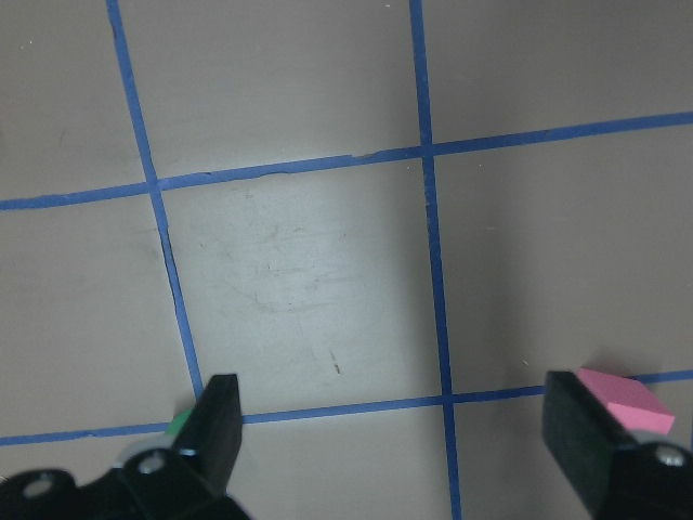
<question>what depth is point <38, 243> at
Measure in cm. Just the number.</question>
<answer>46.2</answer>
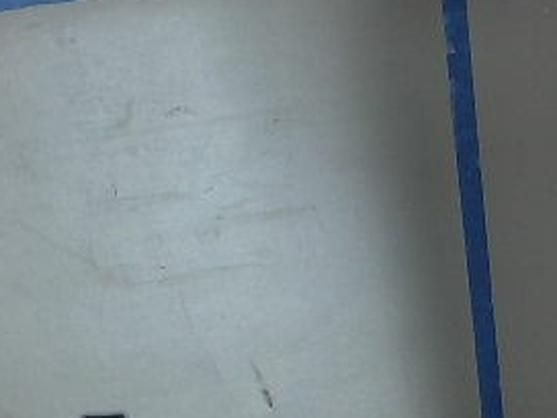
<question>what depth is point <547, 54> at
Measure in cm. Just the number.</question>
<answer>38.6</answer>
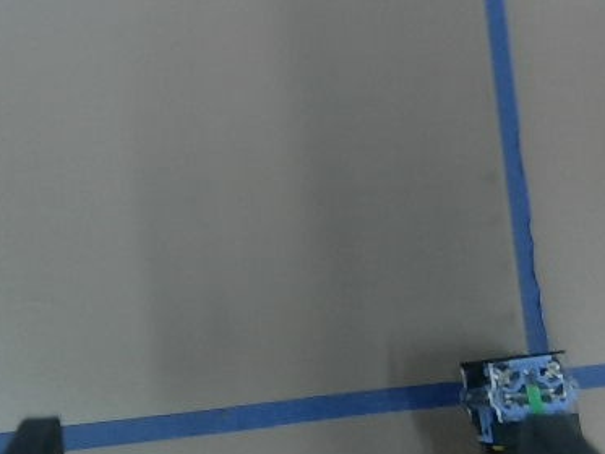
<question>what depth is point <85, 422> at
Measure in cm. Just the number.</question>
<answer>29.1</answer>
